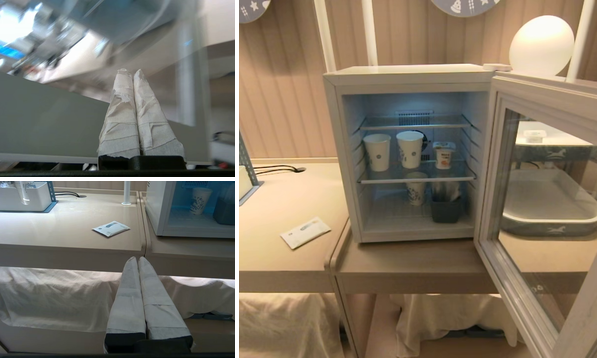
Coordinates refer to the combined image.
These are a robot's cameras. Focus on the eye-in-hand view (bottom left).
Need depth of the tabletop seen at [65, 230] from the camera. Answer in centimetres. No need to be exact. 63 cm
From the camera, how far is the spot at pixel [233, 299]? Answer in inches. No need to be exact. 30 in
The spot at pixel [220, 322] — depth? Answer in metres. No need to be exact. 0.88 m
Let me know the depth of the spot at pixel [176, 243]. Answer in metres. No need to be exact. 0.57 m
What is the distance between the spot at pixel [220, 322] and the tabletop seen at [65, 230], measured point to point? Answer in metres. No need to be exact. 0.95 m
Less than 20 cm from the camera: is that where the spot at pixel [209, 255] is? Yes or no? no
